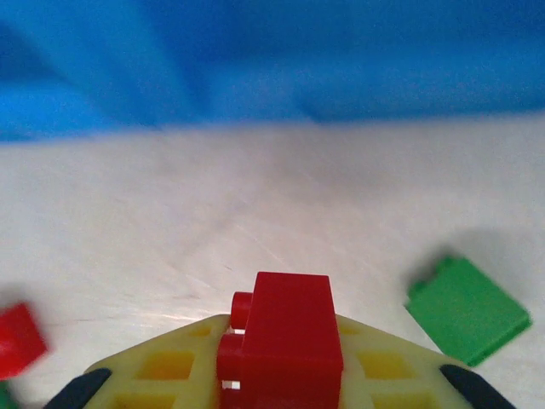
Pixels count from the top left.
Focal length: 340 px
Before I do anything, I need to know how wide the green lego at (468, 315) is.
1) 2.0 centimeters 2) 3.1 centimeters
2
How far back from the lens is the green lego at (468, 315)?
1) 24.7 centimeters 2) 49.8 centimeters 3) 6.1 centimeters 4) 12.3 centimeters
4
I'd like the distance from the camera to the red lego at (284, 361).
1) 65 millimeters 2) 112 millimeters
1
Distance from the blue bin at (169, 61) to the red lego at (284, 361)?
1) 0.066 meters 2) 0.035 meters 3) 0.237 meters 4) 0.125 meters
1
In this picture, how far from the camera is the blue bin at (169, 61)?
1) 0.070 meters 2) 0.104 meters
1
